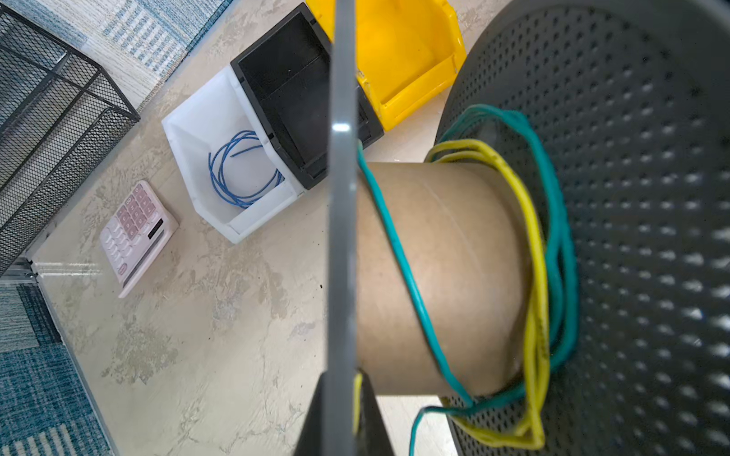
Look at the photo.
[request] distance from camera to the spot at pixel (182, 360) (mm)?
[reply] 426 mm
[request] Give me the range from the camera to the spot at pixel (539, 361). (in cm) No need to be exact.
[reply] 9 cm
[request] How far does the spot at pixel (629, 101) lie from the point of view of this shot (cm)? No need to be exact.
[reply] 7 cm
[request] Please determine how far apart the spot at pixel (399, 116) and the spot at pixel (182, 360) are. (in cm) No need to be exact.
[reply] 43 cm
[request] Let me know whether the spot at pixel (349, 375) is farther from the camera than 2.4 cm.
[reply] Yes
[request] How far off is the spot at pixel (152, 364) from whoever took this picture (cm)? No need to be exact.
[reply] 44 cm
